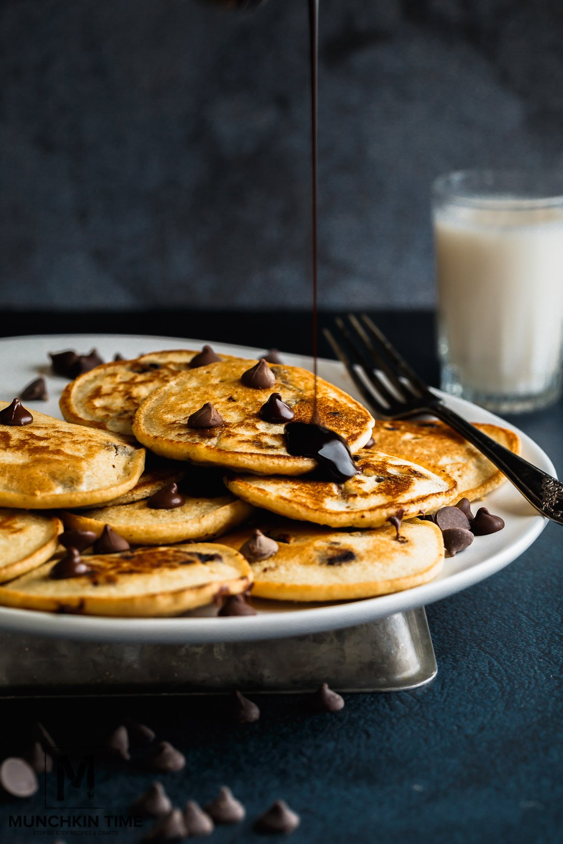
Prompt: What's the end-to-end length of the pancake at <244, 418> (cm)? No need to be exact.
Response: 9

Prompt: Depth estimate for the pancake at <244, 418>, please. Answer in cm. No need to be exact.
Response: 52

